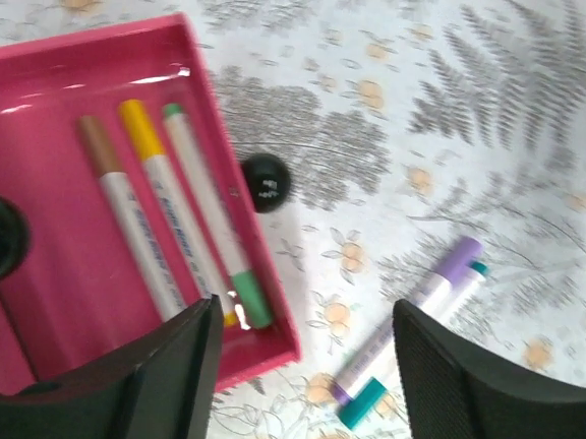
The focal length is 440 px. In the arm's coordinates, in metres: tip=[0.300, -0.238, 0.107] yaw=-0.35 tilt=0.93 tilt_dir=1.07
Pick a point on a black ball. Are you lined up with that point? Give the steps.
Black ball: pixel (265, 183)
Going straight down, the gripper lands at: (287, 295)
Offset right in the picture ≈ -0.009 m
Offset up in the picture ≈ 0.053 m
Picture right, in the arm's axes = (cos(yaw), sin(yaw)) = (cos(-0.35), sin(-0.35)) = (0.939, -0.343)
Picture up, in the arm's axes = (-sin(yaw), cos(yaw)) = (0.343, 0.939)
Move = offset right × picture right + offset up × picture up = -0.009 × (0.939, -0.343) + 0.053 × (0.343, 0.939) = (0.010, 0.053) m
New position = tip + move = (0.300, -0.238) + (0.010, 0.053) = (0.310, -0.185) m
Length of the move = √(0.010² + 0.053²) = 0.054 m
Lined up (within 0.02 m)? 0.054 ≥ 0.02, so no
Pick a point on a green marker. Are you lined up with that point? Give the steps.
Green marker: pixel (214, 234)
Going straight down, the gripper lands at: (287, 295)
Offset right in the picture ≈ -0.033 m
Offset up in the picture ≈ 0.029 m
Picture right, in the arm's axes = (cos(yaw), sin(yaw)) = (cos(-0.35), sin(-0.35)) = (0.939, -0.343)
Picture up, in the arm's axes = (-sin(yaw), cos(yaw)) = (0.343, 0.939)
Move = offset right × picture right + offset up × picture up = -0.033 × (0.939, -0.343) + 0.029 × (0.343, 0.939) = (-0.021, 0.039) m
New position = tip + move = (0.300, -0.238) + (-0.021, 0.039) = (0.279, -0.199) m
Length of the move = √((-0.021)² + 0.039²) = 0.044 m
Lined up (within 0.02 m)? 0.044 ≥ 0.02, so no
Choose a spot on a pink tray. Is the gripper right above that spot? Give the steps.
Pink tray: pixel (0, 132)
Going straight down, the gripper lands at: (287, 295)
Offset right in the picture ≈ -0.136 m
Offset up in the picture ≈ 0.079 m
Picture right, in the arm's axes = (cos(yaw), sin(yaw)) = (cos(-0.35), sin(-0.35)) = (0.939, -0.343)
Picture up, in the arm's axes = (-sin(yaw), cos(yaw)) = (0.343, 0.939)
Move = offset right × picture right + offset up × picture up = -0.136 × (0.939, -0.343) + 0.079 × (0.343, 0.939) = (-0.101, 0.121) m
New position = tip + move = (0.300, -0.238) + (-0.101, 0.121) = (0.199, -0.117) m
Length of the move = √((-0.101)² + 0.121²) = 0.158 m
Lined up (within 0.02 m)? 0.158 ≥ 0.02, so no
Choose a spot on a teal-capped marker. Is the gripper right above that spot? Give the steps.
Teal-capped marker: pixel (363, 402)
Going straight down, the gripper lands at: (287, 295)
Offset right in the picture ≈ 0.049 m
Offset up in the picture ≈ -0.063 m
Picture right, in the arm's axes = (cos(yaw), sin(yaw)) = (cos(-0.35), sin(-0.35)) = (0.939, -0.343)
Picture up, in the arm's axes = (-sin(yaw), cos(yaw)) = (0.343, 0.939)
Move = offset right × picture right + offset up × picture up = 0.049 × (0.939, -0.343) + (-0.063) × (0.343, 0.939) = (0.024, -0.076) m
New position = tip + move = (0.300, -0.238) + (0.024, -0.076) = (0.324, -0.314) m
Length of the move = √(0.024² + (-0.076)²) = 0.080 m
Lined up (within 0.02 m)? 0.080 ≥ 0.02, so no
